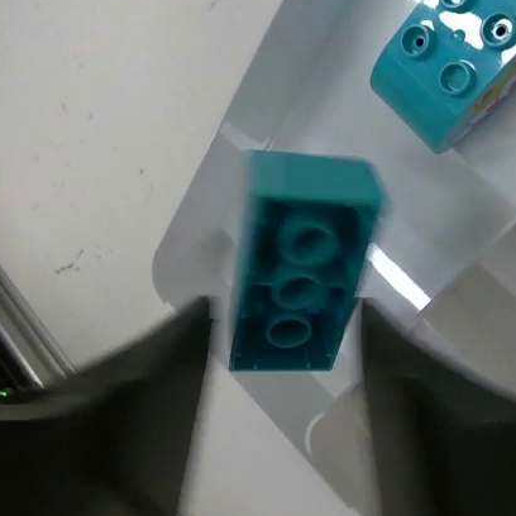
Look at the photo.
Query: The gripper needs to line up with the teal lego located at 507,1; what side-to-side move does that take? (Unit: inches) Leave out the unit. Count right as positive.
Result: +2.3
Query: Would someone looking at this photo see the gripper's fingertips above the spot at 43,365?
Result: yes
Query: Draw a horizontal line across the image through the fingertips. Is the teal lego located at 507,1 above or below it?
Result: above
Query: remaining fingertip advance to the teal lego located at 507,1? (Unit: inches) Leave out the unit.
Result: 2.0
